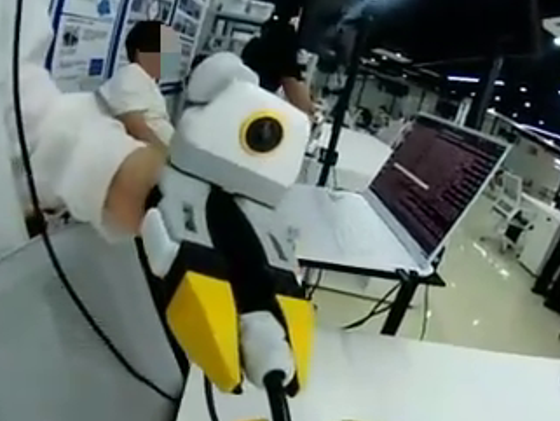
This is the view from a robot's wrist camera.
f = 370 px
> I want to know how far pixel (484, 257) is from the laptop at pixel (442, 180). Roughly is fine.
That's roughly 3.4 m.
> I want to know how far pixel (194, 23) is from pixel (466, 383). Roughly is fine.
That's roughly 3.9 m.
> I want to know how far pixel (546, 248) is from pixel (503, 126). Roughly is fine.
That's roughly 2.6 m.
> I want to know how far pixel (293, 367) is from pixel (344, 217). Roughly is fine.
That's roughly 0.6 m.
> Does pixel (484, 257) lie farther from the camera than the laptop at pixel (442, 180)?
yes
> What distance is pixel (466, 383) from the camera at? Roughly is fine.
Roughly 0.5 m.
